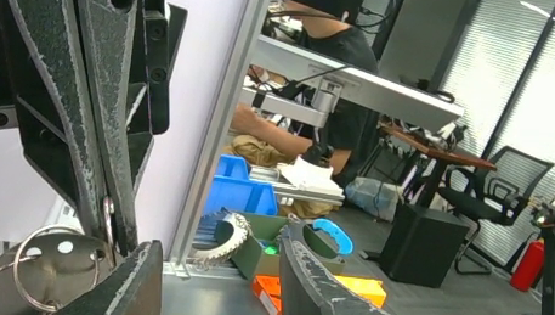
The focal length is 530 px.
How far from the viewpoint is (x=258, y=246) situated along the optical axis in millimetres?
920

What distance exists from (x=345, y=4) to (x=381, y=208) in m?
3.31

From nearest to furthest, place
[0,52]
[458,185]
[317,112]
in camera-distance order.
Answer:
[0,52] < [317,112] < [458,185]

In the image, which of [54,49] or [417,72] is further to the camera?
[417,72]

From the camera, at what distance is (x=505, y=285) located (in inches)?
146.53

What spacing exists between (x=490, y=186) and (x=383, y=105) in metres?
3.28

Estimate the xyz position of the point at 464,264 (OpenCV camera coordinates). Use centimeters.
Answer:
(132.6, 77.0, 384.8)

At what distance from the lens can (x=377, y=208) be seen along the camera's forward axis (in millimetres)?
4138

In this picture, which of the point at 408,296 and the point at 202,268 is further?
the point at 408,296

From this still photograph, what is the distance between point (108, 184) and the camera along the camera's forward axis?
15.4 centimetres

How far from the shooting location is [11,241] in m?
0.77

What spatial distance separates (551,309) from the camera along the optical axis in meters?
0.85

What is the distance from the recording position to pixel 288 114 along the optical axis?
987 mm

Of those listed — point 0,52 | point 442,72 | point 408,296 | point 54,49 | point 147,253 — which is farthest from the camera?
point 442,72

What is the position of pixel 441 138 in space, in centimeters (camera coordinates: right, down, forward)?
(94.4, -10.8, 316.7)

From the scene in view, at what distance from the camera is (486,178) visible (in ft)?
13.08

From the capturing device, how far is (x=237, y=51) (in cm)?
80.9

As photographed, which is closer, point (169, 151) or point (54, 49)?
point (54, 49)

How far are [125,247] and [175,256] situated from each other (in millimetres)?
770

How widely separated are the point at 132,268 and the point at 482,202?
3.90m

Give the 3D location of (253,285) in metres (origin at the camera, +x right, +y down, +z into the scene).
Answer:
(-0.044, 0.225, 0.913)

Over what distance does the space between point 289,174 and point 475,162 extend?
92.96 inches

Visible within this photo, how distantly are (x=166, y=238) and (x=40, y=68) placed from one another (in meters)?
0.76
